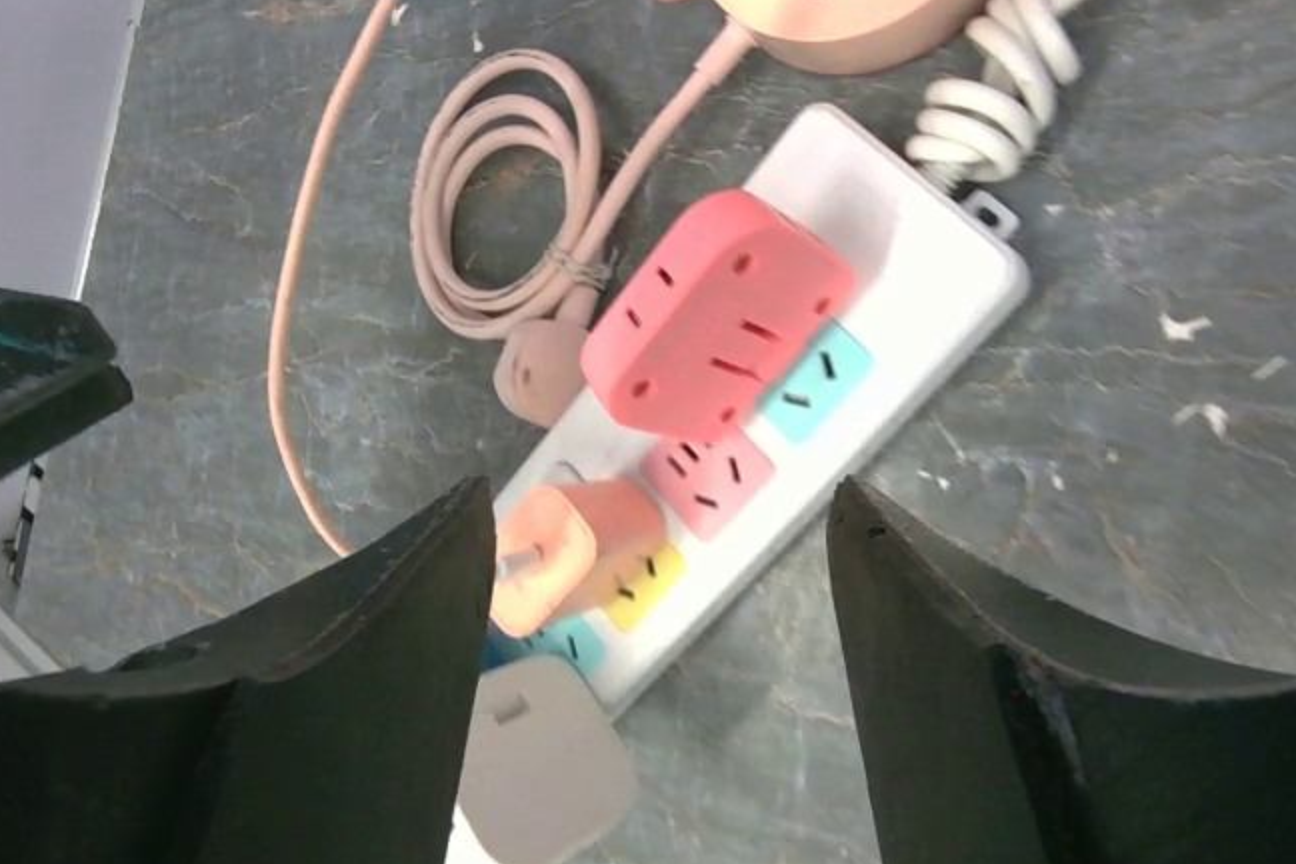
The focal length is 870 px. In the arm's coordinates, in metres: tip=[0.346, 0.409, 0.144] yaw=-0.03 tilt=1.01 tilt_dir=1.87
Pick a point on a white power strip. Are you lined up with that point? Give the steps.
White power strip: at (941, 275)
Spot straight below the gripper: (861, 466)
Offset right in the image ≈ 0.029 m
Offset up in the image ≈ 0.052 m
Image right, in the arm's axes = (cos(yaw), sin(yaw)) = (cos(-0.03), sin(-0.03)) = (1.000, -0.030)
Image up, in the arm's axes = (-sin(yaw), cos(yaw)) = (0.030, 1.000)
Move = offset right × image right + offset up × image up = 0.029 × (1.000, -0.030) + 0.052 × (0.030, 1.000) = (0.031, 0.051) m
New position = tip + move = (0.346, 0.409) + (0.031, 0.051) = (0.377, 0.460) m
Distance to move = √(0.031² + 0.051²) = 0.060 m
Lined up (within 0.02 m)? 0.060 ≥ 0.02, so no
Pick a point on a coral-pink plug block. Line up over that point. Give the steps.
Coral-pink plug block: at (741, 285)
Spot straight below the gripper: (861, 466)
Offset right in the image ≈ -0.009 m
Offset up in the image ≈ 0.046 m
Image right, in the arm's axes = (cos(yaw), sin(yaw)) = (cos(-0.03), sin(-0.03)) = (1.000, -0.030)
Image up, in the arm's axes = (-sin(yaw), cos(yaw)) = (0.030, 1.000)
Move = offset right × image right + offset up × image up = -0.009 × (1.000, -0.030) + 0.046 × (0.030, 1.000) = (-0.008, 0.046) m
New position = tip + move = (0.346, 0.409) + (-0.008, 0.046) = (0.338, 0.455) m
Distance to move = √((-0.008)² + 0.046²) = 0.047 m
Lined up before the move (within 0.02 m)? 0.047 ≥ 0.02, so no
